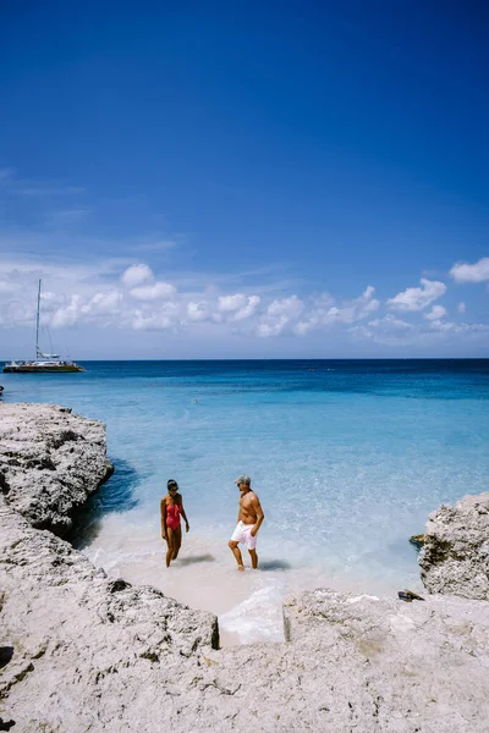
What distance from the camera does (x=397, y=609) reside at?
3.76m

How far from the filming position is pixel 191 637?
3.41 meters

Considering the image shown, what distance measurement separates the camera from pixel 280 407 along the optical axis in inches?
1100

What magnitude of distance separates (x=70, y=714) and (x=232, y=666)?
3.78ft

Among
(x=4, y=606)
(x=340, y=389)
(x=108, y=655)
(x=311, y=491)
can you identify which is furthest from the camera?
(x=340, y=389)

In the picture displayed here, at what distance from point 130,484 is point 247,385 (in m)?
39.2

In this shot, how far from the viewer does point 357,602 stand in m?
3.83

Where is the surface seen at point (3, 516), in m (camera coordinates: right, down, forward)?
(-3.35, 2.08, 5.45)

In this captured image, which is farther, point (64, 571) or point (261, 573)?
point (261, 573)

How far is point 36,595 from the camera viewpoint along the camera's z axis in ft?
12.5

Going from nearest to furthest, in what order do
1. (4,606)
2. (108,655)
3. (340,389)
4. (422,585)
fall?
(108,655) → (4,606) → (422,585) → (340,389)

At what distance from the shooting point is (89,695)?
107 inches

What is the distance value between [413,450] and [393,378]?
54117mm

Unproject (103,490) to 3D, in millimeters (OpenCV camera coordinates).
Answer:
(-3886, 3415, 10812)

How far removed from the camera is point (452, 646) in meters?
3.23

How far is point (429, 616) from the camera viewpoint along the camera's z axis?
143 inches

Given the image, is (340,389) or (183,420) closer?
(183,420)

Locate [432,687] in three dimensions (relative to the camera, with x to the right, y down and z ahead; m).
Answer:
(1.35, 2.31, 2.83)

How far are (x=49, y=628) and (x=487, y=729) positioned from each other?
3.33 metres

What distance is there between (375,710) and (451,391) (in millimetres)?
42208

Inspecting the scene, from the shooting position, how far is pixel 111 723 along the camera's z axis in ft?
8.29

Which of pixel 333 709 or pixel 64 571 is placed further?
pixel 64 571

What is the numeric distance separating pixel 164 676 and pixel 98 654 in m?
0.58
